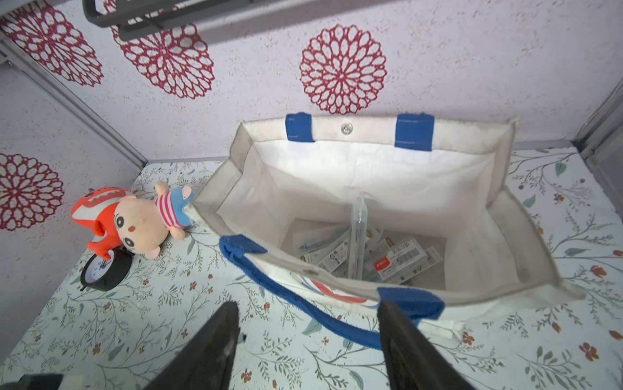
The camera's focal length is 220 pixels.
If you cut the picture in two and binned the half with the blue handle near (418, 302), which half, right or left, did you bin?
[1] left
[2] right
Answer: [2] right
Of the right or left border of the picture, which does the blue handle sit nearer to?
[1] left
[2] right
Answer: [2] right
